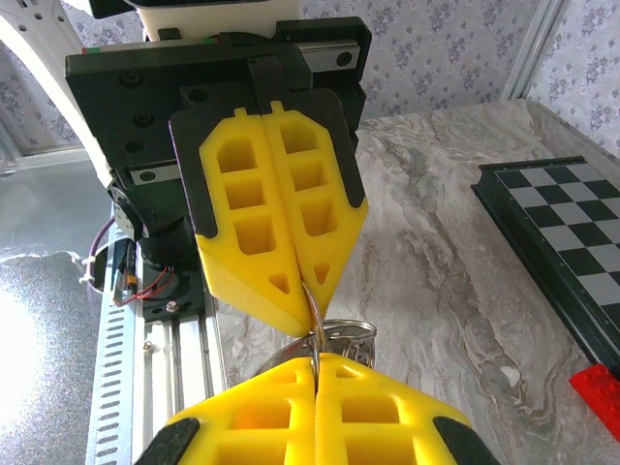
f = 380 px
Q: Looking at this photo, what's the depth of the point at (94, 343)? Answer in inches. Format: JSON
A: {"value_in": 16.4}
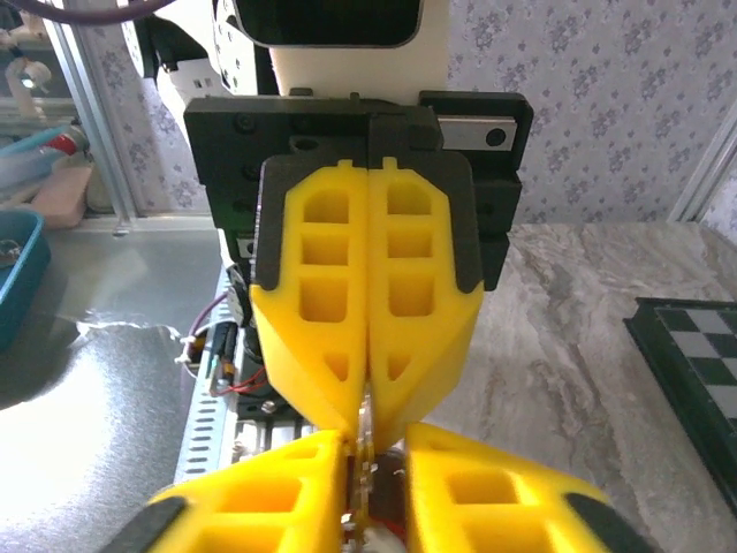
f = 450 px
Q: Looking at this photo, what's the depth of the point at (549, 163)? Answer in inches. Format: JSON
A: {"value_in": 30.6}
